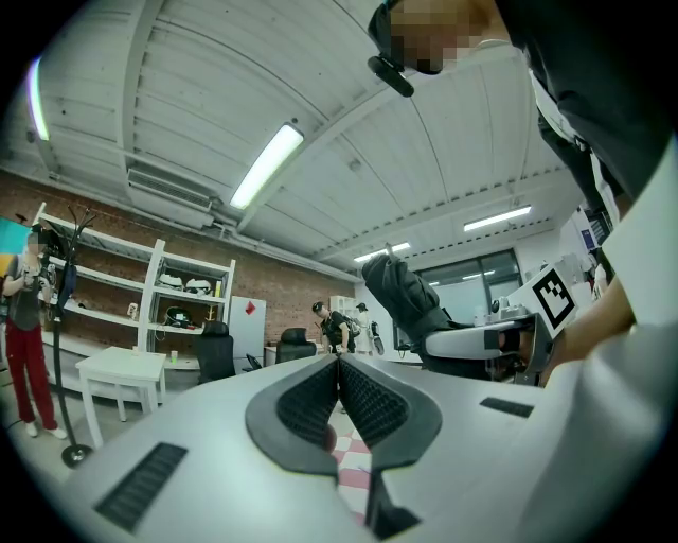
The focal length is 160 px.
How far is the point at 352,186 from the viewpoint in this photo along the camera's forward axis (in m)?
1.99

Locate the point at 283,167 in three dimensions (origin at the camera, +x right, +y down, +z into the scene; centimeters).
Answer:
(-59.8, -117.2, 152.0)

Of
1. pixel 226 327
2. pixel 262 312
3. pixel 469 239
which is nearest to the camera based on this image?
pixel 226 327

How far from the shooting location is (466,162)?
142.4cm

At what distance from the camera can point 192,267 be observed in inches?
71.05

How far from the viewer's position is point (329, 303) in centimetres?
431.1

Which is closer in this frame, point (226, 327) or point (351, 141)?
point (351, 141)

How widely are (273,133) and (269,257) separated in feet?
7.82

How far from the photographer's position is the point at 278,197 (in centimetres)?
213.9

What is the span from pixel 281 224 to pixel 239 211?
0.76 m

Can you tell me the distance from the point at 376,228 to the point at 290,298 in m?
2.32

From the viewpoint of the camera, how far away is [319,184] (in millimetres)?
1952

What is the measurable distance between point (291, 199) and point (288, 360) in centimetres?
213.0

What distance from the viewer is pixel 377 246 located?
3.66m

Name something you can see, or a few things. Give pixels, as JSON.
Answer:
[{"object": "umbrella", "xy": [408, 301]}]

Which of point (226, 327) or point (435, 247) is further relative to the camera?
point (435, 247)

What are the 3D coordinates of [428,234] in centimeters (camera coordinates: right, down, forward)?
(197.4, -83.6, 315.1)

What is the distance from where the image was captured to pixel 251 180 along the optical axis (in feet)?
4.50
